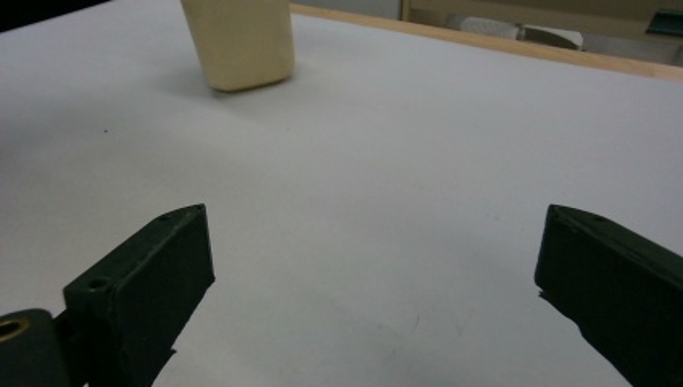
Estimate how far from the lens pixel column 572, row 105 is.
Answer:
279 mm.
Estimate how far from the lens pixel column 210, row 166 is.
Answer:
239 mm.
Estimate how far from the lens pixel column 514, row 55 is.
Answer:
350 mm.
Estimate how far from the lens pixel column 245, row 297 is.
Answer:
167 mm.
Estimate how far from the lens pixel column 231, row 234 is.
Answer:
195 mm.
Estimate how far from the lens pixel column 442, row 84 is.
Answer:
311 mm.
